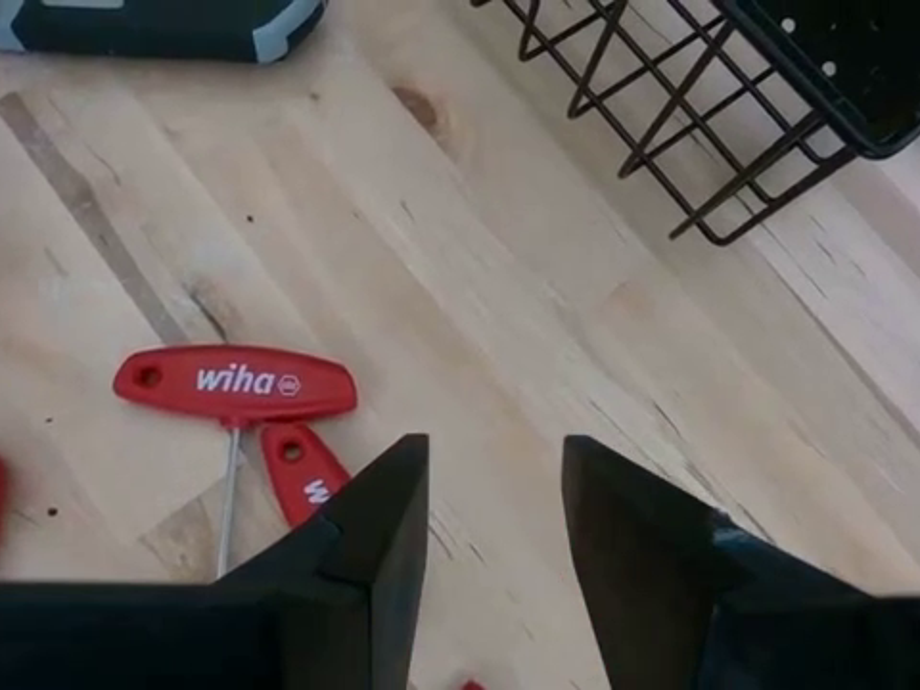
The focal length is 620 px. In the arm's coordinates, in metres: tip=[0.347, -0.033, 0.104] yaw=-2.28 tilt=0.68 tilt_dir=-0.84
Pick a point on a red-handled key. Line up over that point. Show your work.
Red-handled key: at (307, 472)
Spot straight below the gripper: (436, 501)
Gap right in the picture ≈ -0.043 m
Gap up in the picture ≈ 0.007 m
Picture right, in the arm's axes = (cos(yaw), sin(yaw)) = (cos(-2.28), sin(-2.28)) = (-0.651, -0.759)
Picture up, in the arm's axes = (-sin(yaw), cos(yaw)) = (0.759, -0.651)
Move = gap right × picture right + gap up × picture up = -0.043 × (-0.651, -0.759) + 0.007 × (0.759, -0.651) = (0.033, 0.028) m
New position = tip + move = (0.347, -0.033) + (0.033, 0.028) = (0.380, -0.005) m
Length of the move = √(0.033² + 0.028²) = 0.043 m
Lined up before moving (within 0.02 m)? 0.043 ≥ 0.02, so no
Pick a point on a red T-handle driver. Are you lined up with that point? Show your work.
Red T-handle driver: at (234, 384)
Spot straight below the gripper: (436, 501)
Gap right in the picture ≈ -0.068 m
Gap up in the picture ≈ 0.034 m
Picture right, in the arm's axes = (cos(yaw), sin(yaw)) = (cos(-2.28), sin(-2.28)) = (-0.651, -0.759)
Picture up, in the arm's axes = (-sin(yaw), cos(yaw)) = (0.759, -0.651)
Move = gap right × picture right + gap up × picture up = -0.068 × (-0.651, -0.759) + 0.034 × (0.759, -0.651) = (0.070, 0.029) m
New position = tip + move = (0.347, -0.033) + (0.070, 0.029) = (0.417, -0.004) m
Length of the move = √(0.070² + 0.029²) = 0.076 m
Lined up (within 0.02 m)? 0.076 ≥ 0.02, so no
